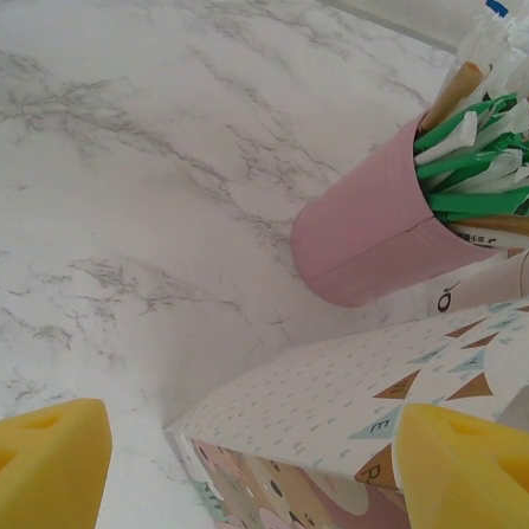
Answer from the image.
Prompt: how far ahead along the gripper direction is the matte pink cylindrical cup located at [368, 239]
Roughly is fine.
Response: 22 centimetres.

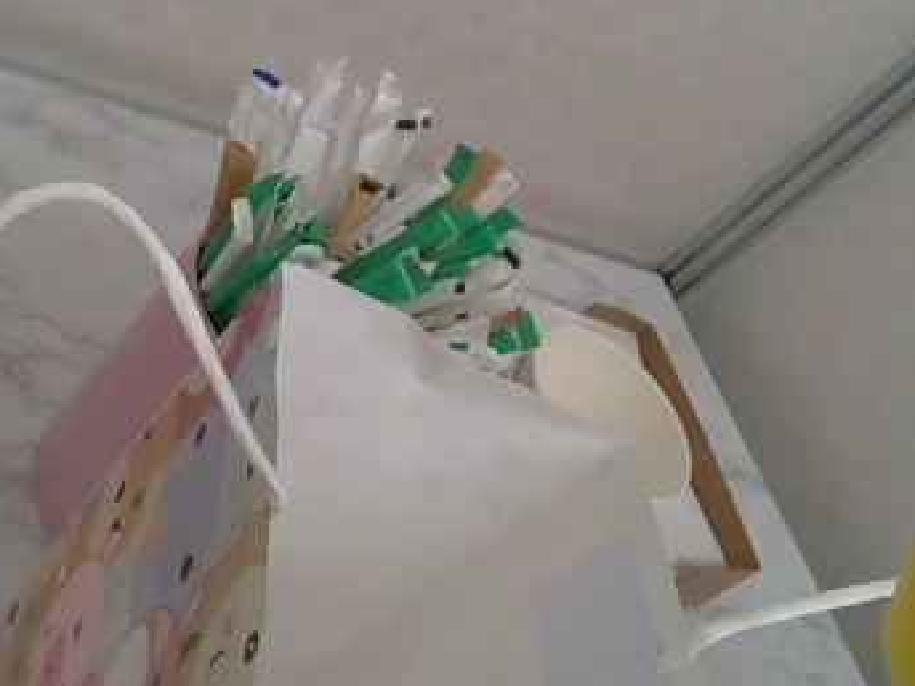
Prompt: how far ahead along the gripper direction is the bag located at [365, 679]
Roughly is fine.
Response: 15 centimetres.

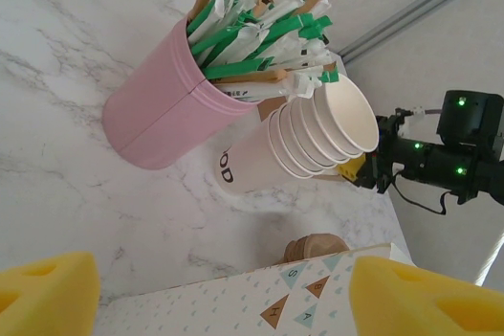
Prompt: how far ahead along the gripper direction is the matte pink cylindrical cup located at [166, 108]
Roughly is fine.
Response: 24 centimetres.

